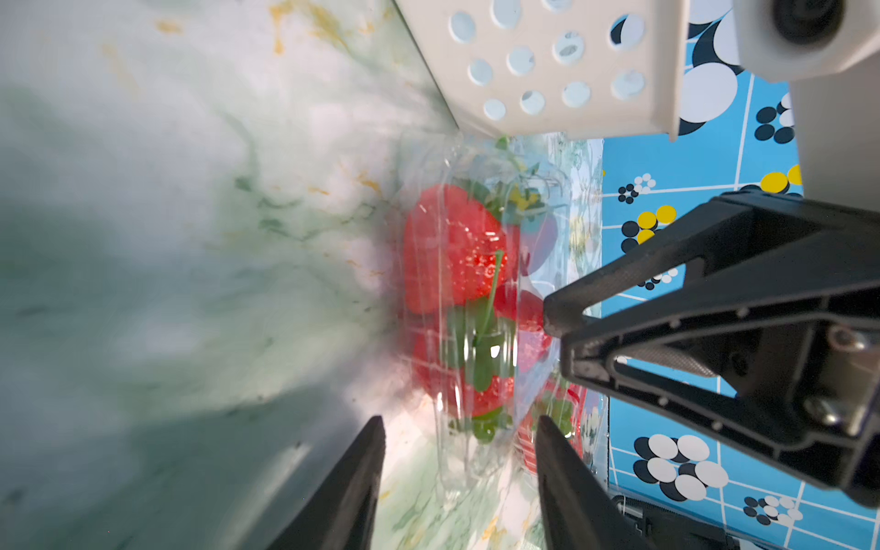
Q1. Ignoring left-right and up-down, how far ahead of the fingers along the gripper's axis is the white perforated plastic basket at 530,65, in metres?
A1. Approximately 0.060 metres.

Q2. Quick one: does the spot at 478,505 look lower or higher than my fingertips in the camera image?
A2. Lower.

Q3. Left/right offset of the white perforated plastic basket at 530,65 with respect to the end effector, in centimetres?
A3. 2.6 centimetres to the right.

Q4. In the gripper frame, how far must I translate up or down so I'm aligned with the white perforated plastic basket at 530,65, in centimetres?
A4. 9.6 centimetres up.

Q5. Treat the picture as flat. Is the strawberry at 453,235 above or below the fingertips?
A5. Above.

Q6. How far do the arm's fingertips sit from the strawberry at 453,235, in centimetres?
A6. Approximately 5.8 centimetres.

